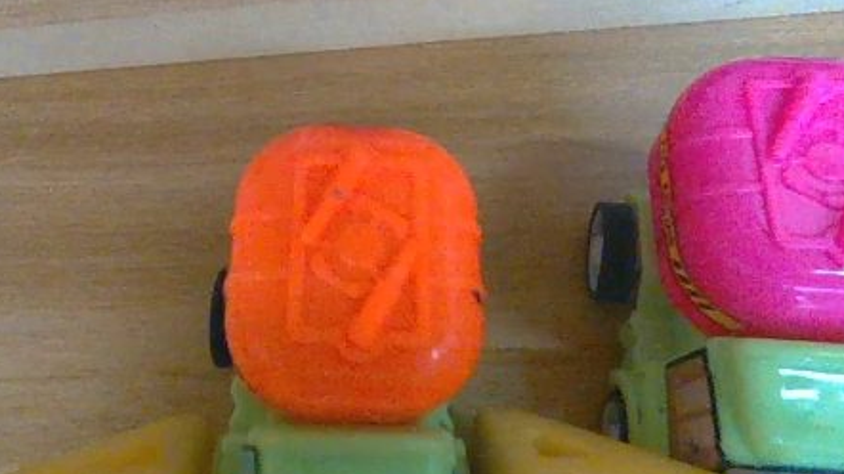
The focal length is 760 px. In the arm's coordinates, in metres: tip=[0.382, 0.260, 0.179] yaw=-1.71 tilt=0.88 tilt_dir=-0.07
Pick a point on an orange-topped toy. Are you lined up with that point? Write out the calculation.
Orange-topped toy: at (356, 293)
Spot straight below the gripper: (340, 450)
Gap right in the image: about 0.004 m
Gap up in the image: about 0.012 m
Image right, in the arm's axes = (cos(yaw), sin(yaw)) = (cos(-1.71), sin(-1.71)) = (-0.139, -0.990)
Image up, in the arm's axes = (-sin(yaw), cos(yaw)) = (0.990, -0.139)
Move = gap right * image right + gap up * image up = 0.004 * (-0.139, -0.990) + 0.012 * (0.990, -0.139) = (0.011, -0.006) m
New position = tip + move = (0.382, 0.260) + (0.011, -0.006) = (0.393, 0.254) m
Length of the move = sqrt(0.011^2 + (-0.006)^2) = 0.013 m
Lined up (within 0.02 m)? 0.013 < 0.02, so yes
